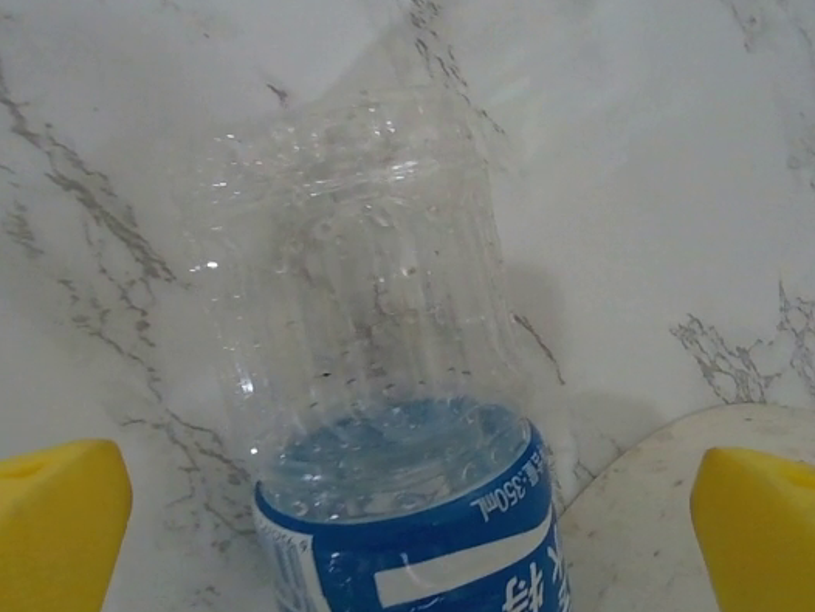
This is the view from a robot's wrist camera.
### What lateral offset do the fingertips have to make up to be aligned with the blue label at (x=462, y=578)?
0.9 cm to the right

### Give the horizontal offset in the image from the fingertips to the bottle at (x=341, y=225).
1.9 cm to the left

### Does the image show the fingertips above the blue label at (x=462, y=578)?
yes

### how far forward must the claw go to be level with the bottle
7.9 cm

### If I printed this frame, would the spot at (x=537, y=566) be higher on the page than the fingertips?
no

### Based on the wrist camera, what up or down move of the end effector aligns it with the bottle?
0.7 cm up

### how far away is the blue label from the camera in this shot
10.6 cm

